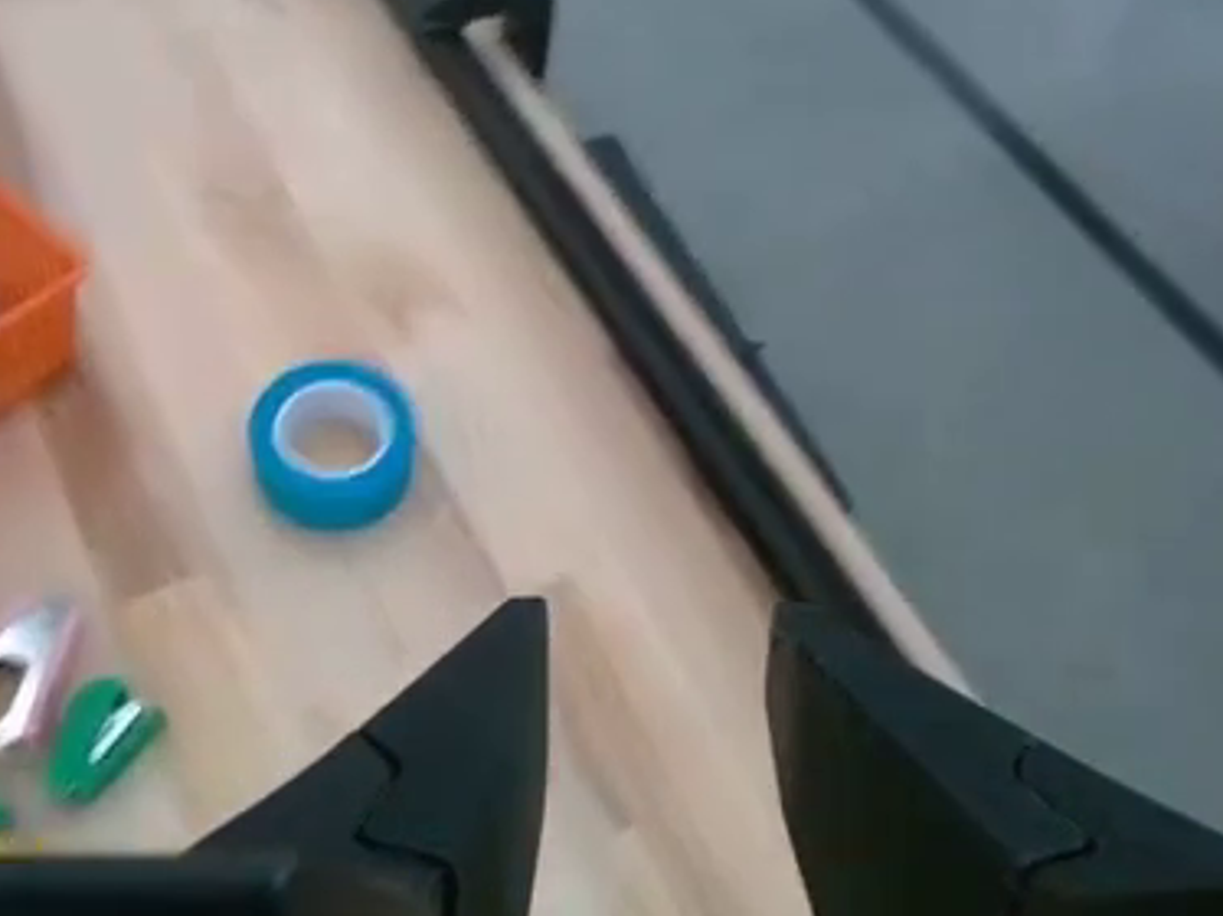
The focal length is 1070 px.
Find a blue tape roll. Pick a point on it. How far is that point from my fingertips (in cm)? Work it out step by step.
Where the fingertips would meet: at (663, 643), depth: about 10.9 cm
Blue tape roll: at (338, 390), depth: about 40.3 cm
Ahead = object depth - fingertip depth = 40.3 - 10.9 = 29.4 cm
Right of the fingertips: about -9.5 cm
Down from the fingertips: about -4.5 cm
Straight-line distance = sqrt(ahead^2 + right^2 + down^2) = sqrt(29.4^2 + (-9.5)^2 + (-4.5)^2) = 31.2 cm
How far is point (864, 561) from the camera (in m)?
0.411
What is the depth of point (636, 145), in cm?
181.6
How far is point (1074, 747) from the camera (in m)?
1.336
